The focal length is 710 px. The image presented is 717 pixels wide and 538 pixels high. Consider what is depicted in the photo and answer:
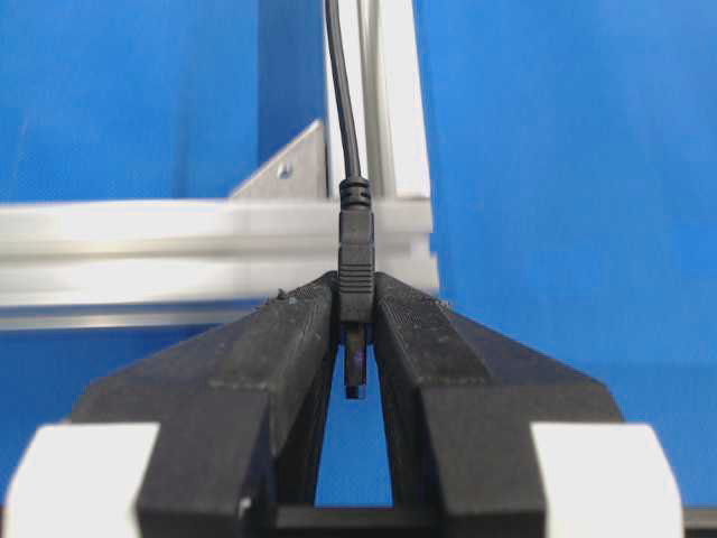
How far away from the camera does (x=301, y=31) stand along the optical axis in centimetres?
26.4

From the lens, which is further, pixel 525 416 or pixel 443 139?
pixel 443 139

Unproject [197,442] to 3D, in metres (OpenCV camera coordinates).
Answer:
(-0.014, 0.017, 0.067)

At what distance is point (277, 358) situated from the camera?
8.8 cm

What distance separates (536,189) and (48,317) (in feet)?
0.53

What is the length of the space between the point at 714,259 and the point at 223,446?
220mm

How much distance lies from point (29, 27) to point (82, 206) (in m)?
0.10

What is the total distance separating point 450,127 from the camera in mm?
254

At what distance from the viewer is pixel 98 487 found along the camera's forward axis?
0.206ft

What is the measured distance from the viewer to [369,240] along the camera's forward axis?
0.15 metres

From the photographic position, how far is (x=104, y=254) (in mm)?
199

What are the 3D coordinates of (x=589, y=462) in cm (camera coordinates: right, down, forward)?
(2.2, 1.8, 6.5)

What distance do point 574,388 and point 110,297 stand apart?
15.0 centimetres

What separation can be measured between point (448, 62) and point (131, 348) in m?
0.15

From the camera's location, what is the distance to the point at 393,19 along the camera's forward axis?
23.5 cm

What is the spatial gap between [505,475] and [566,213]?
7.56 inches

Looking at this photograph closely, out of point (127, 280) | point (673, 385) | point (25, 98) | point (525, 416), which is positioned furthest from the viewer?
point (25, 98)

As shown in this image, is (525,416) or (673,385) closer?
(525,416)

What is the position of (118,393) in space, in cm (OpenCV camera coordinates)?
(-2.4, 1.3, 7.4)

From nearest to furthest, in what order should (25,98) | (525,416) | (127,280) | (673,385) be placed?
(525,416) < (127,280) < (673,385) < (25,98)

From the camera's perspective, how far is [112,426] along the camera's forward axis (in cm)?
6.9

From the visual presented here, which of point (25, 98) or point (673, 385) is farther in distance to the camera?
point (25, 98)

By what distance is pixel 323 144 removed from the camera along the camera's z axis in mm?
220
